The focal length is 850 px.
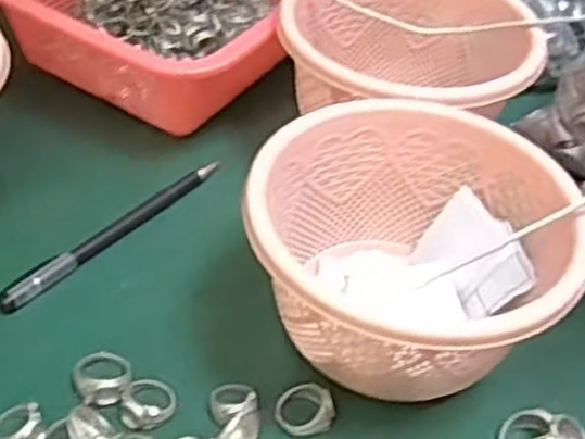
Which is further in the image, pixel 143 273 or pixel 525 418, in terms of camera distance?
pixel 143 273

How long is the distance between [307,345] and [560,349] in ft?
0.446

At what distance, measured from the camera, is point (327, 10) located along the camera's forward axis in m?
0.546

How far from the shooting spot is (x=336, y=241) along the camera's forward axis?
462 millimetres

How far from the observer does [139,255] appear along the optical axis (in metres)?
0.453

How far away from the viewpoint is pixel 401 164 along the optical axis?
44.7cm

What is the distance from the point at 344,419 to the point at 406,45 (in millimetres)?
279

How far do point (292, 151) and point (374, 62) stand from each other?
0.631ft

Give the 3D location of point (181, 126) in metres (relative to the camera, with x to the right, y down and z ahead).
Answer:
(-0.069, -0.058, 0.529)

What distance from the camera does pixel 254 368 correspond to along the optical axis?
16.09 inches

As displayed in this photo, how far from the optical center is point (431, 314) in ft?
1.412

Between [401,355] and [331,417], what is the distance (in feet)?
0.180

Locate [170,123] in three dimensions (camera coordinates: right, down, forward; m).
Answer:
(-0.076, -0.060, 0.529)

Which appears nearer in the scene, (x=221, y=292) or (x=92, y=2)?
(x=221, y=292)

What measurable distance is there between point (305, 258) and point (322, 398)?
9.0 centimetres

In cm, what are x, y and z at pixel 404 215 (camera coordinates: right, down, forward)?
(6.0, -0.2, 46.1)

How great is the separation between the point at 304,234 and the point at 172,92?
0.419ft

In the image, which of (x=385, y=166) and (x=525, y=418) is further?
(x=385, y=166)

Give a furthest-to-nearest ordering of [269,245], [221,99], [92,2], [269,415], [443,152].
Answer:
[92,2], [221,99], [443,152], [269,415], [269,245]

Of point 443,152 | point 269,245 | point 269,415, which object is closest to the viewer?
point 269,245

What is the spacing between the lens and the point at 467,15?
0.533 meters

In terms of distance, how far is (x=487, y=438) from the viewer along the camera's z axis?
393 millimetres

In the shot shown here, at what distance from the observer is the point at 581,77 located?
1.666 ft
